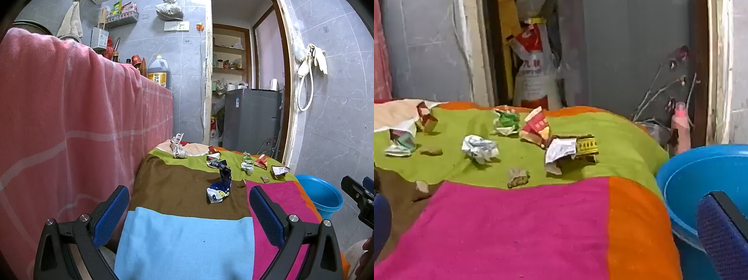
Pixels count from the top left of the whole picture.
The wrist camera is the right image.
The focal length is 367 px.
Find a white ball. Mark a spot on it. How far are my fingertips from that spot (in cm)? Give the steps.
Where the fingertips would meet: at (542, 187), depth ≈ 12.9 cm
White ball: at (479, 149), depth ≈ 41.7 cm
Forward = object depth - fingertip depth = 41.7 - 12.9 = 28.8 cm
Right of the fingertips ≈ -7.1 cm
Down from the fingertips ≈ 3.5 cm
Distance = √(forward² + right² + down²) = √(28.8² + (-7.1)² + 3.5²) = 29.9 cm
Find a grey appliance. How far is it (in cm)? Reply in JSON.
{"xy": [626, 12], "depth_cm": 131.7}
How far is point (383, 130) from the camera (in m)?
0.486
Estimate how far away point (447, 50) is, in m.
0.946
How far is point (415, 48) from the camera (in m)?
0.935
